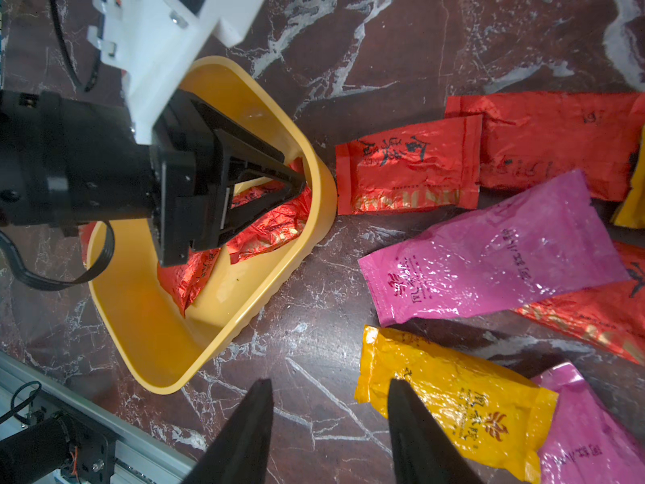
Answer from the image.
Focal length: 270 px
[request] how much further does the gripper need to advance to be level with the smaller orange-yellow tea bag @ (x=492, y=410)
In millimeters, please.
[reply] 40 millimeters forward.
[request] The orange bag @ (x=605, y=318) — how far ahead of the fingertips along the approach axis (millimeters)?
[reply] Around 49 millimeters forward.
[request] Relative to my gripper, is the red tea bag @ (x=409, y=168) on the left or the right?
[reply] right
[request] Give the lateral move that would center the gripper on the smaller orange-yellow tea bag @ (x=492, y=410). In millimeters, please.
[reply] About 97 millimeters to the right, I think.
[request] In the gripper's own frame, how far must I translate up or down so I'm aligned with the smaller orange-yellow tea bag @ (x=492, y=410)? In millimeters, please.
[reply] Go 70 millimeters down.
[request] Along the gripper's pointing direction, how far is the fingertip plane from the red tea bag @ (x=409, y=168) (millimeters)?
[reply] The red tea bag @ (x=409, y=168): 123 millimeters.
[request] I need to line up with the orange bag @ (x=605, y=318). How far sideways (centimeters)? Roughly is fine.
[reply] Around 15 centimeters to the right.
